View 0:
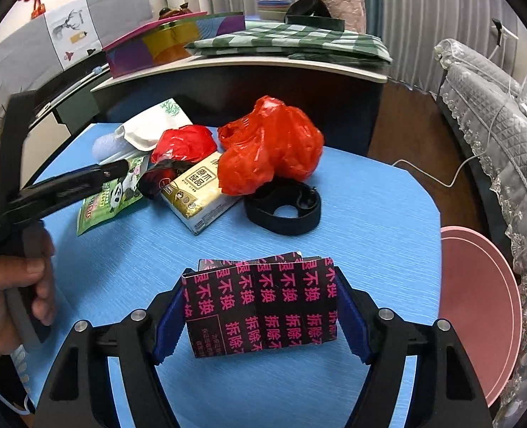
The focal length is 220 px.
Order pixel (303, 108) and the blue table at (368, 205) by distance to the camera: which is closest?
the blue table at (368, 205)
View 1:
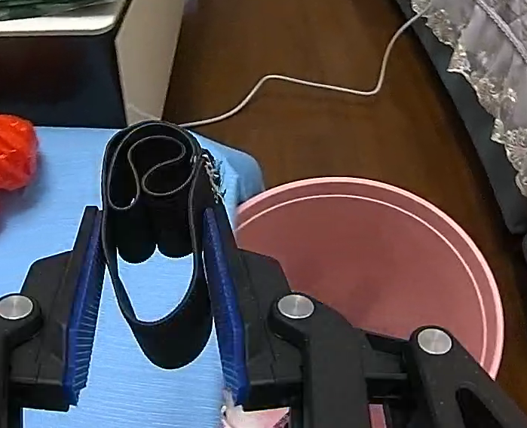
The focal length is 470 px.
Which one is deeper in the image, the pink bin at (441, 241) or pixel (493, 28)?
pixel (493, 28)
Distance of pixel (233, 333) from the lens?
about 7.9 centimetres
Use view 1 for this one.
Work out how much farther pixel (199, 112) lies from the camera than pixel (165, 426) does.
about 61.4 centimetres
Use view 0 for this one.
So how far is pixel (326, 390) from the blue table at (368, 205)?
about 16.0 centimetres
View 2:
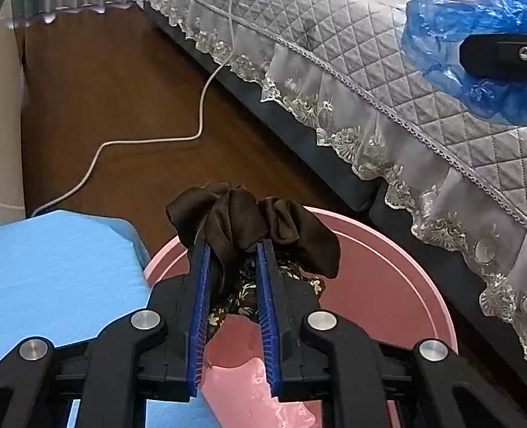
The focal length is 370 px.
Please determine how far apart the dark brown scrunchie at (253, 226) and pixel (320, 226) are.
about 2.7 centimetres
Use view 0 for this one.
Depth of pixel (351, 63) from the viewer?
about 16.9 centimetres
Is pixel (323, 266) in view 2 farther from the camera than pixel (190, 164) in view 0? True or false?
false
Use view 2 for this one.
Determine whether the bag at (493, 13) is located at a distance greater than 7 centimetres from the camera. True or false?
true
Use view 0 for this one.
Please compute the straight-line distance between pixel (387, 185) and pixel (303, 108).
about 12.3 centimetres
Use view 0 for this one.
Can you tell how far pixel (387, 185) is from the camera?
about 20.1 centimetres
